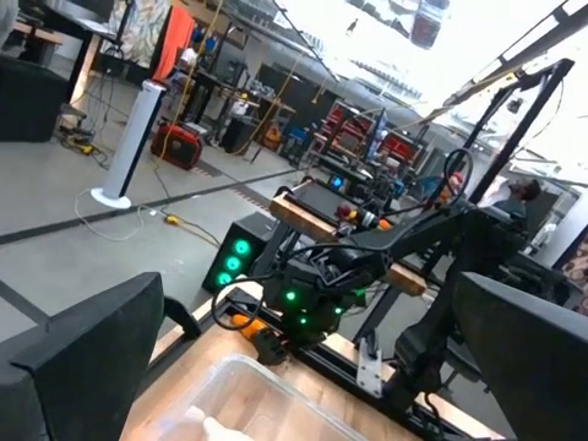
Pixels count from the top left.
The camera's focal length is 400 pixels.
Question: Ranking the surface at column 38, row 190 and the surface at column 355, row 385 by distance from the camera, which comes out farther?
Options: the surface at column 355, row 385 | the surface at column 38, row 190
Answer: the surface at column 38, row 190

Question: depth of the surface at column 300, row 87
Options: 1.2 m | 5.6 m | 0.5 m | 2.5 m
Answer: 5.6 m

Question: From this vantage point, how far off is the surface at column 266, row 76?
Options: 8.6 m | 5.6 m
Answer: 5.6 m

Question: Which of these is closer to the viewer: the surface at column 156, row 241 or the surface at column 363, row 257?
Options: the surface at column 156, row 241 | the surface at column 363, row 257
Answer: the surface at column 363, row 257

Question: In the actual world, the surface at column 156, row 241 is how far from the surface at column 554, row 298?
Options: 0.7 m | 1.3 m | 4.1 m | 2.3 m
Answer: 2.3 m

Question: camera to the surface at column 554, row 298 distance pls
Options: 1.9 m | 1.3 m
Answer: 1.9 m

